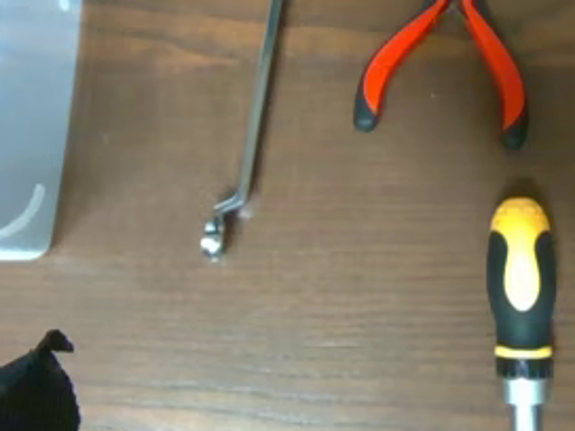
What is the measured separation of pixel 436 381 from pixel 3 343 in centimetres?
19.6

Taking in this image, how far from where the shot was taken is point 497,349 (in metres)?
0.28

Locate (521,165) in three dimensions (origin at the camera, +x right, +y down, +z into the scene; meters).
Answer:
(0.110, -0.023, 0.311)

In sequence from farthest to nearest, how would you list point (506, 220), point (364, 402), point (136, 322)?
point (136, 322)
point (364, 402)
point (506, 220)

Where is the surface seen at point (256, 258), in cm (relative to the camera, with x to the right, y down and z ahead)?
(-1.3, 1.9, 32.5)

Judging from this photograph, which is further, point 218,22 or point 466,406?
point 218,22

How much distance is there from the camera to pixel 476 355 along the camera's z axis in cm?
30.2

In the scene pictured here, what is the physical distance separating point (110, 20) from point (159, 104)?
0.05 metres

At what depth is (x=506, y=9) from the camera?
0.32 metres

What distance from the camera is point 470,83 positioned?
320mm

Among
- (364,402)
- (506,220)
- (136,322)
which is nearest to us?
(506,220)

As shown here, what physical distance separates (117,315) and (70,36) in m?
0.14

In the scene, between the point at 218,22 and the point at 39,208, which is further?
the point at 218,22

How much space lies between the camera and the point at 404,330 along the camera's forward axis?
30.9 centimetres

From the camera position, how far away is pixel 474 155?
0.32 metres

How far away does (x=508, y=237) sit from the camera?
28.0cm

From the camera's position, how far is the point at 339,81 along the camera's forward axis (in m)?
0.33

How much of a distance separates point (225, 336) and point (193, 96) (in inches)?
4.55

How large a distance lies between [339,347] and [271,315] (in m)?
0.03

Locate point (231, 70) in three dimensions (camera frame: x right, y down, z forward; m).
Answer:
(-0.026, -0.071, 0.340)

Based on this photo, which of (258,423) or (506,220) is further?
(258,423)

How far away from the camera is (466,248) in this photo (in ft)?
1.02

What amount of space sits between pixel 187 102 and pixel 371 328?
139 millimetres
